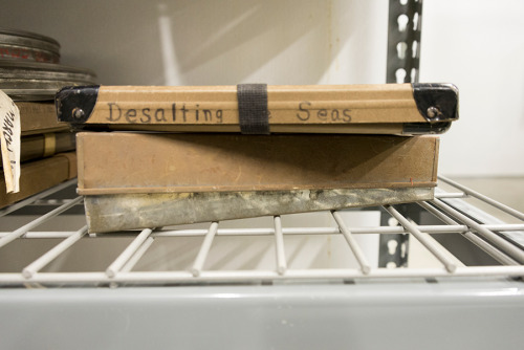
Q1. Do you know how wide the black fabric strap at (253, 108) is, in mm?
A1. ~24 mm.

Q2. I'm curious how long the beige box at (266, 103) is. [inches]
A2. ~13.2 in.

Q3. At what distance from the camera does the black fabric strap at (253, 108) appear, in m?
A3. ~0.366 m.

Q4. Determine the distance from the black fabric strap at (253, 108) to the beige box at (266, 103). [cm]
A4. ~1.2 cm.

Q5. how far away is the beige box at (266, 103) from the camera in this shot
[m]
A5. ~0.365 m.

